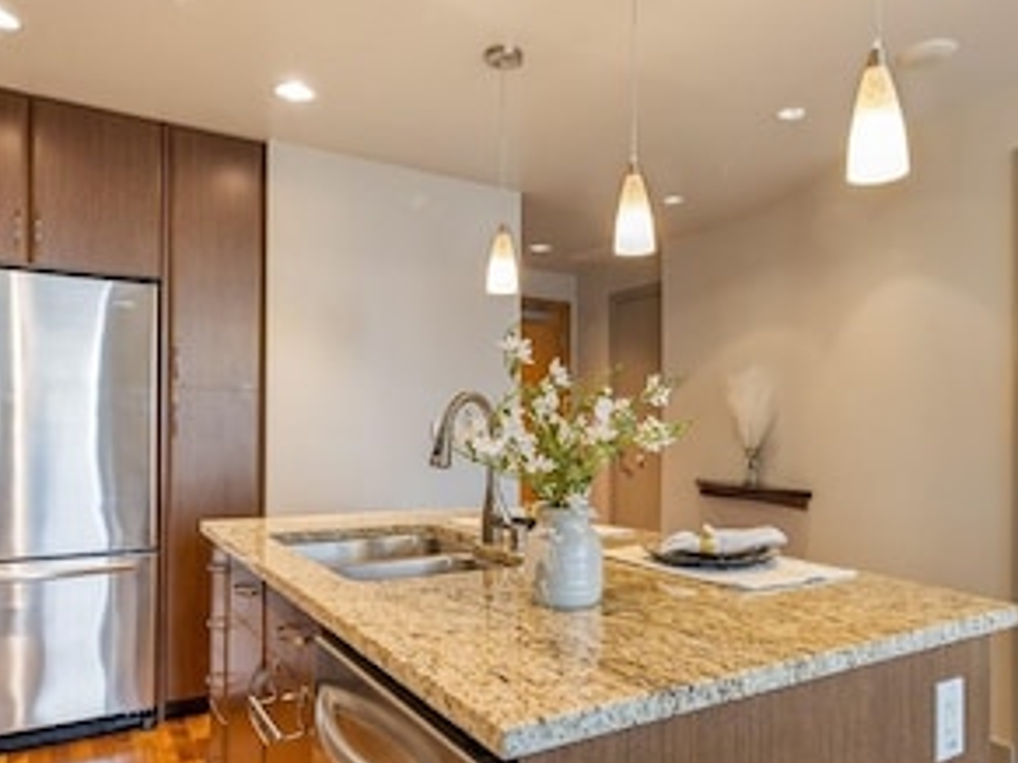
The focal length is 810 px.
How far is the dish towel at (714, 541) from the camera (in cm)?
180.2
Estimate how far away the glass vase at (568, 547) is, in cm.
139.3
